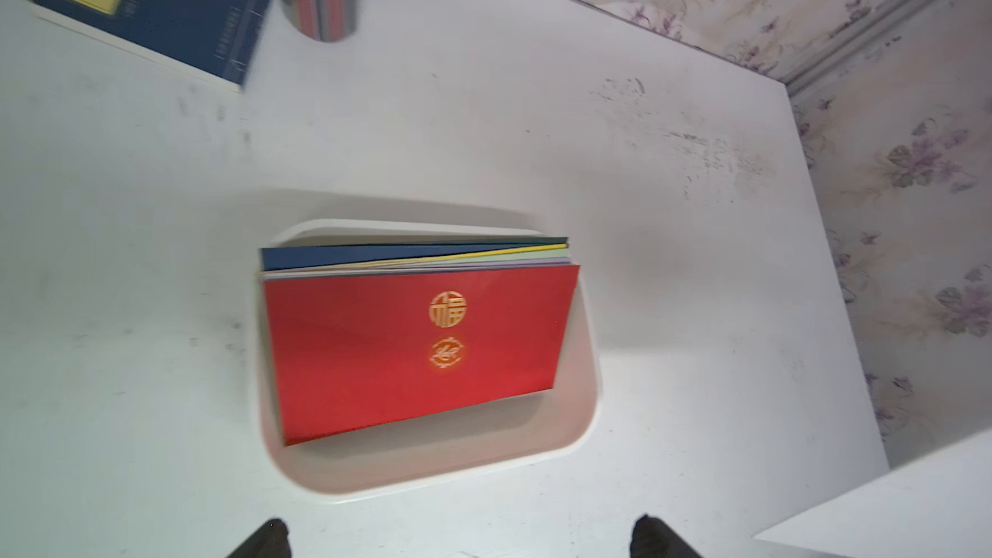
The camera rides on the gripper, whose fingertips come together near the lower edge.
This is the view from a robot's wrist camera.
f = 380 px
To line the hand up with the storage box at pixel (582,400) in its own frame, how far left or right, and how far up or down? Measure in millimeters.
Right by 92 millimeters; down by 105 millimeters
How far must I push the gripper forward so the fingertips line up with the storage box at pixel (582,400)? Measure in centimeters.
18.8 centimeters
